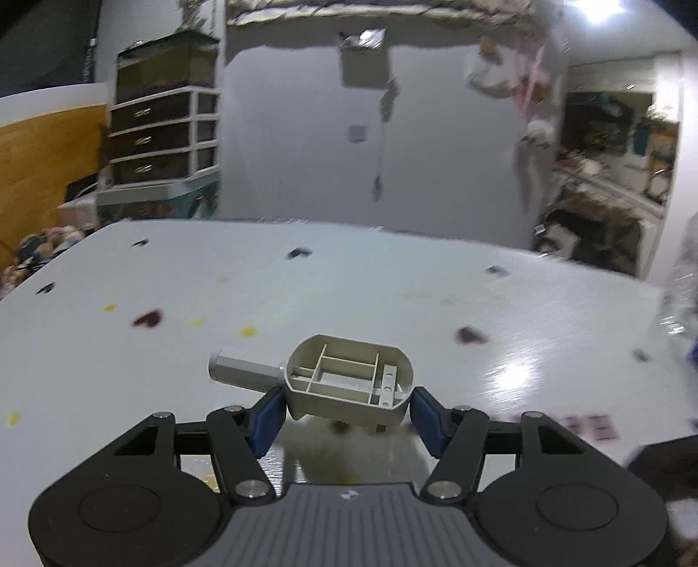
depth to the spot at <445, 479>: 6.4 cm
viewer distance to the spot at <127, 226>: 47.4 cm
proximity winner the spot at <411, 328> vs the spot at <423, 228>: The spot at <411, 328>
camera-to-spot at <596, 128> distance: 202.5 cm
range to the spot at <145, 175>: 78.3 cm
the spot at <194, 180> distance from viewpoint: 83.9 cm
